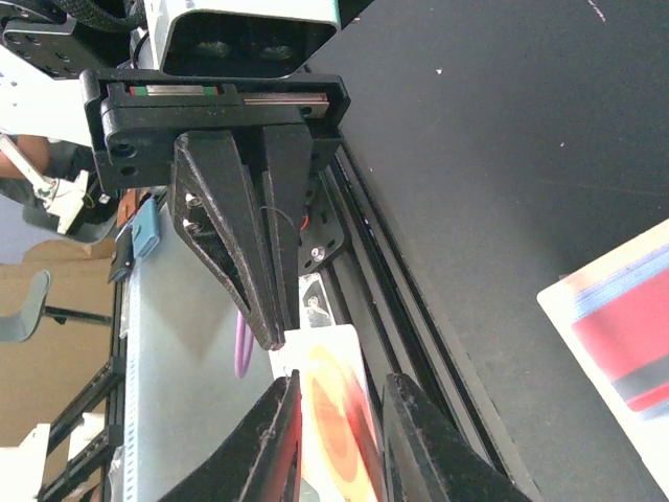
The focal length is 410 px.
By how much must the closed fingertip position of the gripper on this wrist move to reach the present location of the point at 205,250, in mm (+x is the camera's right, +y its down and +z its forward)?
(-55, -34, 77)

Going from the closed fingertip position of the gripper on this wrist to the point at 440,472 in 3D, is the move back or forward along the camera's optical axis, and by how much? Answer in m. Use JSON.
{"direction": "back", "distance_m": 0.042}

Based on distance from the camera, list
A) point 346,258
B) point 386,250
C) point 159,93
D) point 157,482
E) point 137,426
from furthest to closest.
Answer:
point 137,426 > point 157,482 > point 346,258 > point 386,250 > point 159,93

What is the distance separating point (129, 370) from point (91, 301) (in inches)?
86.17

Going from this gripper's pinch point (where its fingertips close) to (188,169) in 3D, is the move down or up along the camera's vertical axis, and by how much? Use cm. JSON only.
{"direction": "up", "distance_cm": 6.2}

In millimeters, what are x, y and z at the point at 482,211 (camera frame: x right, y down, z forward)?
(119, -32, 319)

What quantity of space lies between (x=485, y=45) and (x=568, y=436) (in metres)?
0.322

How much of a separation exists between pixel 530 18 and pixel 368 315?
0.288 meters

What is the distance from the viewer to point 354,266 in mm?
393

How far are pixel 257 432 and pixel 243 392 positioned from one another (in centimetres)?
42.4

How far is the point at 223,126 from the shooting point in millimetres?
143

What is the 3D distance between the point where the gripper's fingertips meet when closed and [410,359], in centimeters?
23.9

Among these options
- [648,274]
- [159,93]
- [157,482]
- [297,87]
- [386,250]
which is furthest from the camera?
[157,482]

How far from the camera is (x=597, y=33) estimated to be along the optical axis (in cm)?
29.6

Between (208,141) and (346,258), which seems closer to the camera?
(208,141)

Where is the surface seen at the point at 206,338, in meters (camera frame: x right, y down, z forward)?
(-0.167, 0.116, 0.550)

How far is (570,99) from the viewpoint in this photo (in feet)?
0.971

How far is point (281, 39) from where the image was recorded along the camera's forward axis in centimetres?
10.9

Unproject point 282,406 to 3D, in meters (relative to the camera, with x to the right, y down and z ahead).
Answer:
(-0.009, 0.028, 0.074)

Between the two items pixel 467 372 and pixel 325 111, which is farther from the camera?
pixel 467 372

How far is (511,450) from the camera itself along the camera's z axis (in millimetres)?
254

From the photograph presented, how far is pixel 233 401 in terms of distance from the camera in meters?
0.467

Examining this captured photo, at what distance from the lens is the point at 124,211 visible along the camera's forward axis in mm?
931

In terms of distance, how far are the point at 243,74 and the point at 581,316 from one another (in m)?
0.230

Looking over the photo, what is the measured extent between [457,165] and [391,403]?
304 millimetres

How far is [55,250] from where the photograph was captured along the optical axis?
9.195 ft

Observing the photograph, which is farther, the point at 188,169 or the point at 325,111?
the point at 325,111
